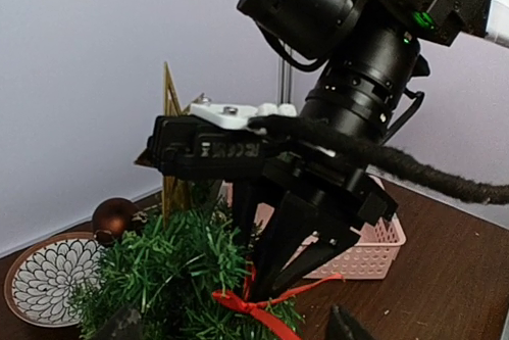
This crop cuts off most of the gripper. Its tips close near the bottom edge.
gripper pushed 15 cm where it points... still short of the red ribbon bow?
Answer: no
